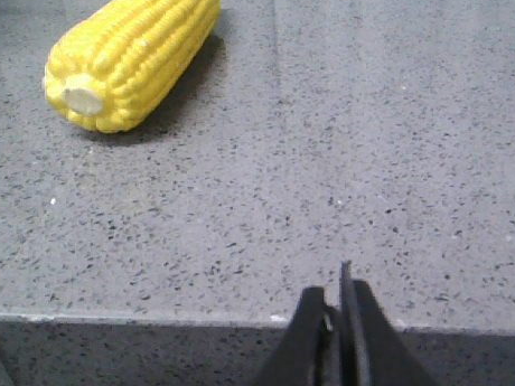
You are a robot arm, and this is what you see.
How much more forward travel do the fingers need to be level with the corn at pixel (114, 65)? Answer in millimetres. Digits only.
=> 148
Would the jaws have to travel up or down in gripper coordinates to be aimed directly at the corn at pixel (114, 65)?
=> up
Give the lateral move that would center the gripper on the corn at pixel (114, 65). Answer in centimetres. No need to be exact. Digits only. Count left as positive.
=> 10
